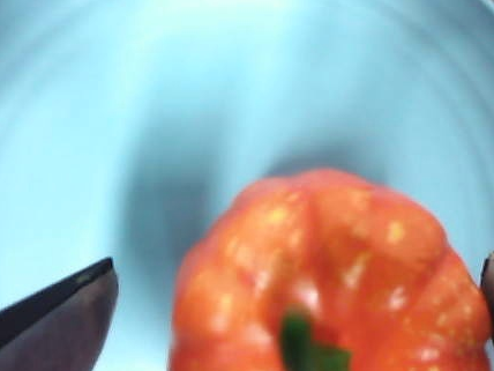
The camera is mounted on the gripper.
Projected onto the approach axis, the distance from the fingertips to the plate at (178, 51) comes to 50 mm.
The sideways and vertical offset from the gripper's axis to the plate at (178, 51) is 38 mm left and 49 mm up.
